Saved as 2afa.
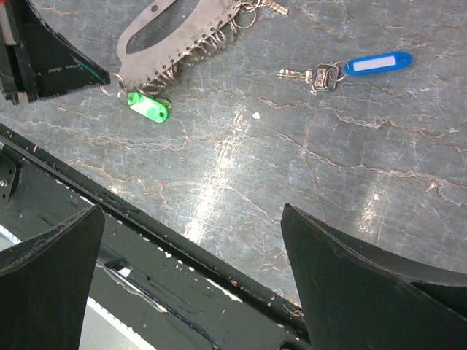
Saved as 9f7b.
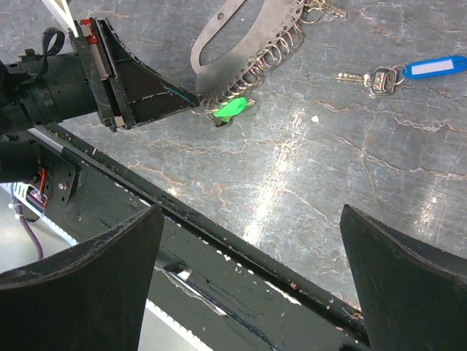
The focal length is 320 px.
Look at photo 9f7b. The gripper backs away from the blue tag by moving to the left.
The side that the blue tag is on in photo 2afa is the right.
